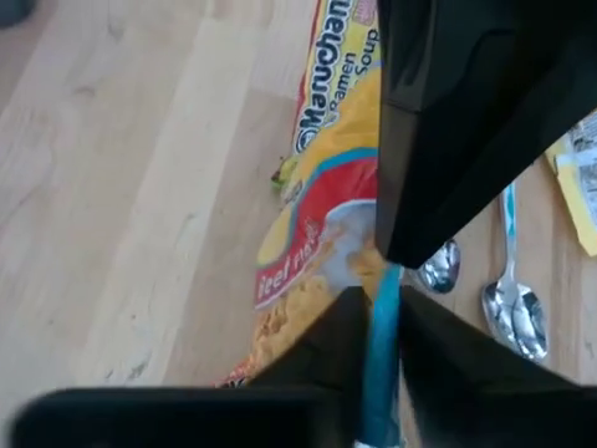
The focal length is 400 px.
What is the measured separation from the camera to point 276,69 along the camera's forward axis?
0.29 m

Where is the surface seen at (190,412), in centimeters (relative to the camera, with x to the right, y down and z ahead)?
(-0.9, 1.7, 3.6)

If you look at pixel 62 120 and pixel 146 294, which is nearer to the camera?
pixel 146 294

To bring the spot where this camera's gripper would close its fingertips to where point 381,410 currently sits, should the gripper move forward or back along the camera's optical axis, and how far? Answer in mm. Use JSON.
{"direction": "back", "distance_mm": 27}

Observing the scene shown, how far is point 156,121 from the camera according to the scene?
0.903 ft

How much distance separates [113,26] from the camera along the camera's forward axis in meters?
0.29

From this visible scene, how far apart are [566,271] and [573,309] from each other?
0.03 meters

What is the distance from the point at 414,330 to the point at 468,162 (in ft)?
0.12

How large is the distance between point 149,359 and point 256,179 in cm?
12.4

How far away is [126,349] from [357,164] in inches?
7.12

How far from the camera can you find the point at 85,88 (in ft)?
0.91

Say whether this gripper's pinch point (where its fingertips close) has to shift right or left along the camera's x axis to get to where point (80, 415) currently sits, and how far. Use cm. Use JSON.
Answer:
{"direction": "left", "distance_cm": 4.0}

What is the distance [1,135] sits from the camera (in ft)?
0.87

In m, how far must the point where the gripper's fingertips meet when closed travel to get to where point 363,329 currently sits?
0.03

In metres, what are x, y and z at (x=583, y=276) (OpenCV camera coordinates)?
(0.202, 0.037, 0.265)

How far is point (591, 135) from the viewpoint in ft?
0.87

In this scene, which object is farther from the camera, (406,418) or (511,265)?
(511,265)

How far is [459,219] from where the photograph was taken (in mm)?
85

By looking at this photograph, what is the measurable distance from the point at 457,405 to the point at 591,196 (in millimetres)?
280

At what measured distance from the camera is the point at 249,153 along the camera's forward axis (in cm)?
27.3

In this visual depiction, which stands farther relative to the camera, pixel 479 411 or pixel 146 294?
pixel 146 294

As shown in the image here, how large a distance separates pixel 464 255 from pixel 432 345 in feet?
0.69

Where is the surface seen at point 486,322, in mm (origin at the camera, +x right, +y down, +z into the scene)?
(122, 64, 250)

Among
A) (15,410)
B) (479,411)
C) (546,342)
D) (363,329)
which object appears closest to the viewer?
(479,411)

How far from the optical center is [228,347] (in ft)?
0.78

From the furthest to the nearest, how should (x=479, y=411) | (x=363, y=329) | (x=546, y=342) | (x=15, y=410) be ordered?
(x=546, y=342), (x=15, y=410), (x=363, y=329), (x=479, y=411)

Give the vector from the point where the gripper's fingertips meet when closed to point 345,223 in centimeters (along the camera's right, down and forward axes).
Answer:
(-0.7, -2.0, 0.9)
